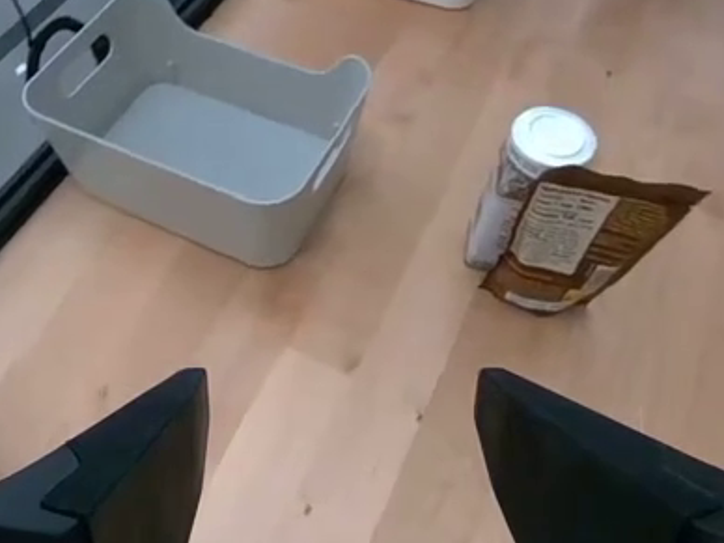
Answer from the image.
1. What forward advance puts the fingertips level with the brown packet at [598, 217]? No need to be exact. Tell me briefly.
The brown packet at [598, 217]: 21 cm.
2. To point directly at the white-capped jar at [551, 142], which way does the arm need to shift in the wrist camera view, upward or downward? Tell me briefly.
Looks like up.
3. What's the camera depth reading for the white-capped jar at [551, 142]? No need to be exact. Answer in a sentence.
The white-capped jar at [551, 142] sits about 32 cm away.
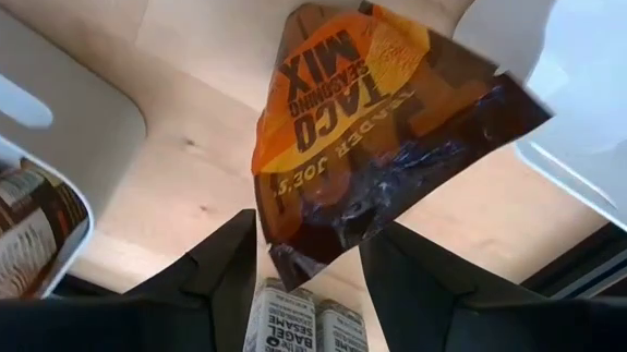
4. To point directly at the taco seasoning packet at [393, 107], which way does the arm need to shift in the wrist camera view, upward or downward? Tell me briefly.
Looks like up.
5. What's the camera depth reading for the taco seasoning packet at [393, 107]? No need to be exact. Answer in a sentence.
The taco seasoning packet at [393, 107] sits about 9 cm away.
